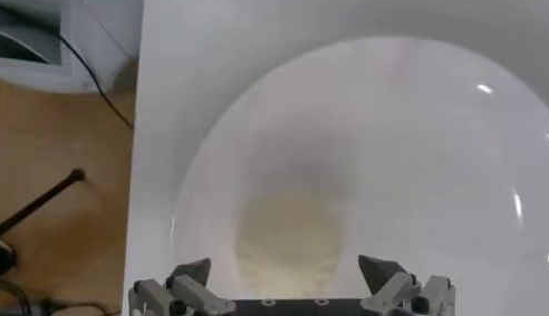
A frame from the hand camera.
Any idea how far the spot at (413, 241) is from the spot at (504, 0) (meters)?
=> about 0.192m
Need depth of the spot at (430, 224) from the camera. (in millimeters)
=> about 284mm
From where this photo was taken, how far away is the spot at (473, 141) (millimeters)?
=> about 275mm
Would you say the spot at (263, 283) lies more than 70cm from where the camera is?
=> no
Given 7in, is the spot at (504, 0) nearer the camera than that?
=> no
